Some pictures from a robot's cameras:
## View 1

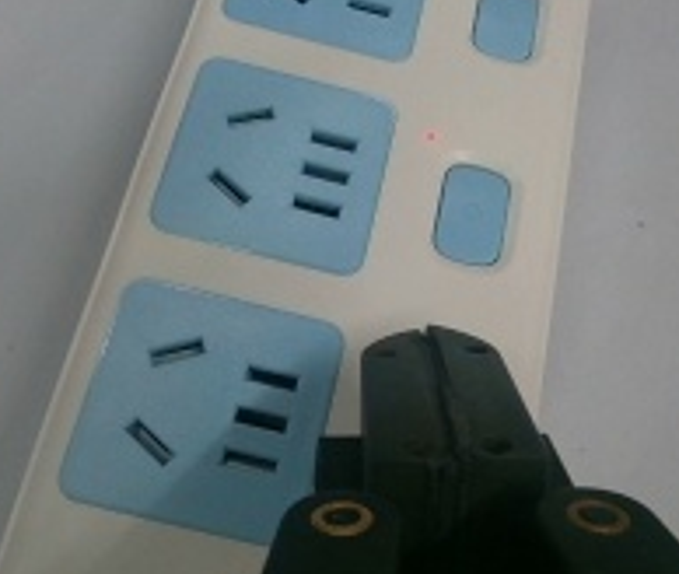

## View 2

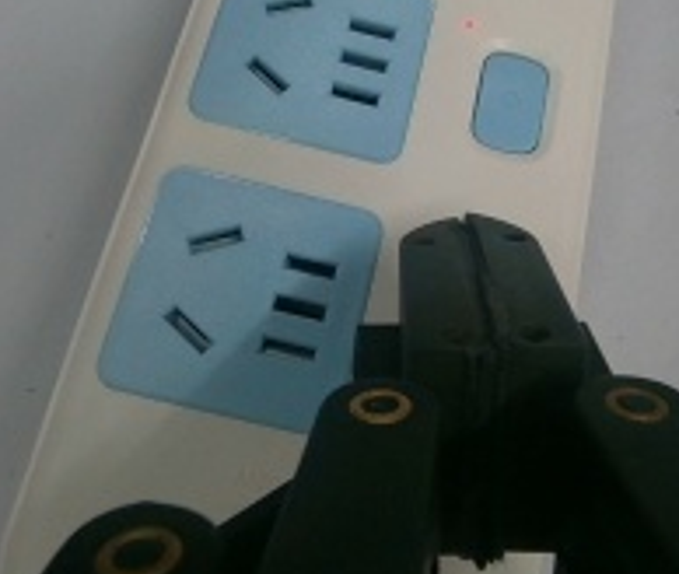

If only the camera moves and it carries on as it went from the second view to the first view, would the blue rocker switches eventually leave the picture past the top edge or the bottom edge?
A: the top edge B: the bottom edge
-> B
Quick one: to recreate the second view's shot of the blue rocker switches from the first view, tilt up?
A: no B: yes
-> A
